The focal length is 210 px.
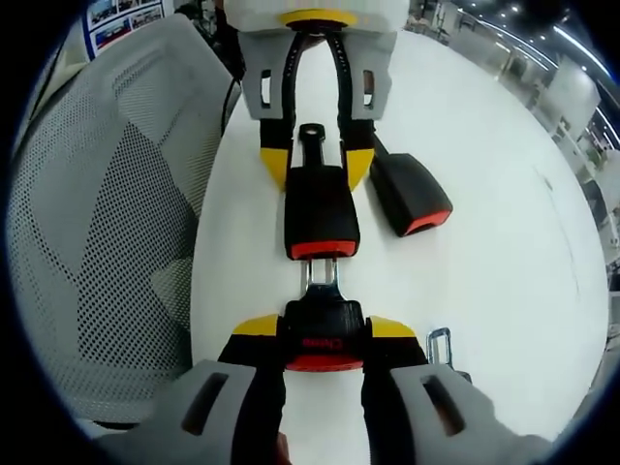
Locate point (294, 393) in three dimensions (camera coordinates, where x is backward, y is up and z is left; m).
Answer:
(-0.109, -0.110, 0.015)

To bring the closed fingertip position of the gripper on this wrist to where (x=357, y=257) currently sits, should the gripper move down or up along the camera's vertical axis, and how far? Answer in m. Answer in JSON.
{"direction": "up", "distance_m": 0.044}

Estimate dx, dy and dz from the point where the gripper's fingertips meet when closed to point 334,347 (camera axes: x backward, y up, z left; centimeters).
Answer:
(2.3, -0.2, -0.7)

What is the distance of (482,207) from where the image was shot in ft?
0.599

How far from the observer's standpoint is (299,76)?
29.6cm

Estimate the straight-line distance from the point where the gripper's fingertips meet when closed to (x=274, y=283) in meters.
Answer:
0.047

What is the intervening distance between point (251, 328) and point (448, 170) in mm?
253

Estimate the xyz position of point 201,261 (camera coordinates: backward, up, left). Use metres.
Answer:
(-0.151, -0.022, 0.094)

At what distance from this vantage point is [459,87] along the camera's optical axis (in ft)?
1.081

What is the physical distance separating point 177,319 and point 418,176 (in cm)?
23.5

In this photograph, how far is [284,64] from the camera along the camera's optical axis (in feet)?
0.296

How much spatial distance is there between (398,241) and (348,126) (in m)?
0.099

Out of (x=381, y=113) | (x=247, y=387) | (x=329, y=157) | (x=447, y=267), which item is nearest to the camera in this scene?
(x=247, y=387)

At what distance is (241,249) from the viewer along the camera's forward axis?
6.15 inches

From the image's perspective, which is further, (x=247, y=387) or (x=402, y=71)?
(x=402, y=71)

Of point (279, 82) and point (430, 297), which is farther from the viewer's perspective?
point (430, 297)

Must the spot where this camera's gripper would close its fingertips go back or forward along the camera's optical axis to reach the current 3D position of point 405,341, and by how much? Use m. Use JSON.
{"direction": "back", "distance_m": 0.048}

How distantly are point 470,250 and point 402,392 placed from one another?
172 millimetres

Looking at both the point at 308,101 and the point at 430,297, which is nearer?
the point at 430,297

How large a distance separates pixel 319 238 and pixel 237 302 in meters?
0.076

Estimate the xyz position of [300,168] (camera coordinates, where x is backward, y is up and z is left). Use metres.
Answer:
(-0.159, 0.053, 0.012)

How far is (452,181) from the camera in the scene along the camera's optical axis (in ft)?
0.643

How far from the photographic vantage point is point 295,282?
14.6cm

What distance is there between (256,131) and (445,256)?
0.246 m

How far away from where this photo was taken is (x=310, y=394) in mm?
109

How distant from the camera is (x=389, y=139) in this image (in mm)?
217

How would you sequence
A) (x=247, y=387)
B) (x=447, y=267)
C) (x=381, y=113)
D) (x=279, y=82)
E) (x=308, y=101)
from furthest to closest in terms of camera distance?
(x=308, y=101), (x=447, y=267), (x=381, y=113), (x=279, y=82), (x=247, y=387)
